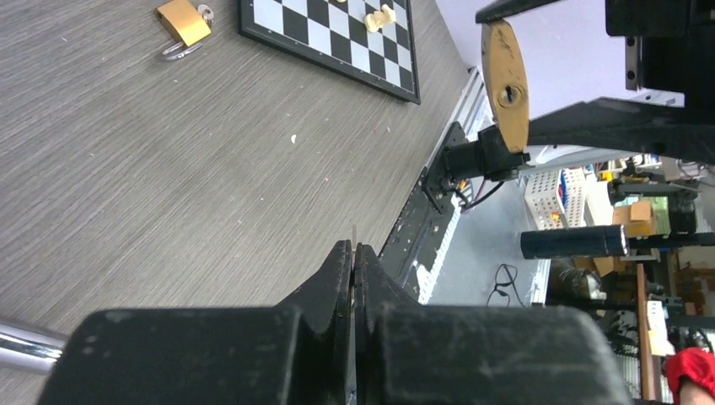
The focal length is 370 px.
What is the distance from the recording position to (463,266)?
0.657 m

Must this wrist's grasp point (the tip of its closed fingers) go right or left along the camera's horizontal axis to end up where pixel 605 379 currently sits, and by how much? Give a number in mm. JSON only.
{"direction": "right", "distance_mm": 24}

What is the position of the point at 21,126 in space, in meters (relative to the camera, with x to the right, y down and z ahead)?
(-0.224, -0.052, 0.241)

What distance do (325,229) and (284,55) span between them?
20.6 centimetres

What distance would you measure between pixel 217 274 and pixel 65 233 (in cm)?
11.6

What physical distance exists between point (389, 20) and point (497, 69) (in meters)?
0.373

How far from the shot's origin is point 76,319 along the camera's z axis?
0.814 feet

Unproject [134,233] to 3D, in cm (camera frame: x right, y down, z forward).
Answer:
(-17.4, 2.3, 28.1)

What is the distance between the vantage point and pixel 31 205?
0.239m

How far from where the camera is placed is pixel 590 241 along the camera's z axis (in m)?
0.776

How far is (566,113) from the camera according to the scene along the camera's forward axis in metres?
0.220

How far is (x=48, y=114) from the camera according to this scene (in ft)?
0.826

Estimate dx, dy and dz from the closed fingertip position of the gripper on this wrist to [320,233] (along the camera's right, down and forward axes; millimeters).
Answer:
(-39, 16, 273)

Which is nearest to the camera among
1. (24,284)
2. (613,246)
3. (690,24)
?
(690,24)

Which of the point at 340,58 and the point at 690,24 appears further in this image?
the point at 340,58

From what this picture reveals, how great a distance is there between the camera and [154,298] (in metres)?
0.285

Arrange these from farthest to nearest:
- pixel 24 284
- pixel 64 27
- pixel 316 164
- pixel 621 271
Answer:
pixel 621 271 > pixel 316 164 > pixel 64 27 > pixel 24 284

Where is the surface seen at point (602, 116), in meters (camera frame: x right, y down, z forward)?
(0.137, -0.049, 0.202)

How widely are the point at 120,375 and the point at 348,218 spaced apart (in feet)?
1.408

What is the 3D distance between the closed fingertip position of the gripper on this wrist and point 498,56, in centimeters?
12.2

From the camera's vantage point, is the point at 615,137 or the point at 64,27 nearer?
the point at 615,137

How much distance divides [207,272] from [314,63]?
27.0cm

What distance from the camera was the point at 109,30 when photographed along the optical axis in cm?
28.7

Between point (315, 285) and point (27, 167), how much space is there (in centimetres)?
25.8

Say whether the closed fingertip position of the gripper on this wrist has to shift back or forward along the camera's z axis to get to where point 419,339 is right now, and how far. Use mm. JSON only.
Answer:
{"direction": "back", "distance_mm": 117}

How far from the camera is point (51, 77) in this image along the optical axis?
256 millimetres
